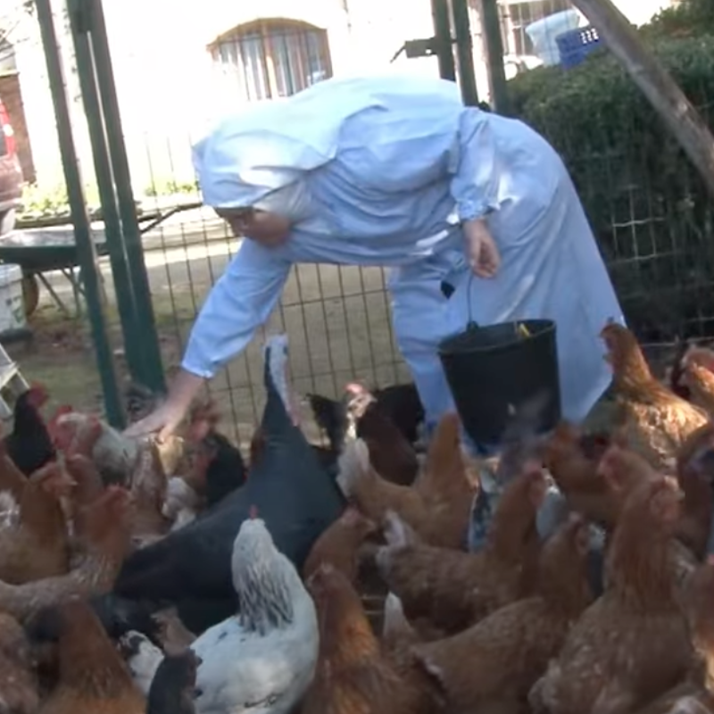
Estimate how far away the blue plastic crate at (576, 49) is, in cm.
860.9
